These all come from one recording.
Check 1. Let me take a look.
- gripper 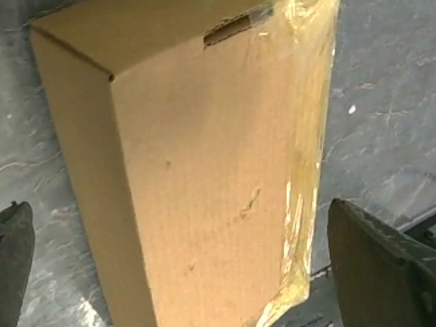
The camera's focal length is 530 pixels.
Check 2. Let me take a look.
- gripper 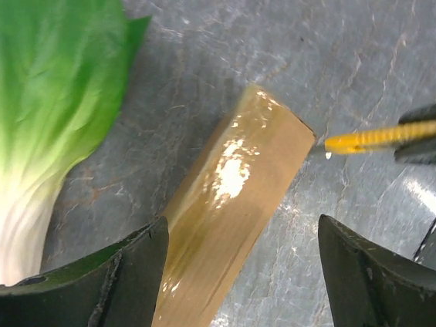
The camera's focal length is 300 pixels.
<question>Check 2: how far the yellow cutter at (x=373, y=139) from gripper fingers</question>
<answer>The yellow cutter at (x=373, y=139) lies roughly 9.1 cm from the fingertips.</answer>
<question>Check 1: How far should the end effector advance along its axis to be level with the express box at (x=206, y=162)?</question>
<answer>Moving straight along its axis, the tool tip reaches the level of the express box at (x=206, y=162) after 3.0 cm.</answer>
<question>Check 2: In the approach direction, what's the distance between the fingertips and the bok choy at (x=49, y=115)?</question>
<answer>Along the tool axis, the bok choy at (x=49, y=115) sits beyond the tool tip by 6.8 cm.</answer>
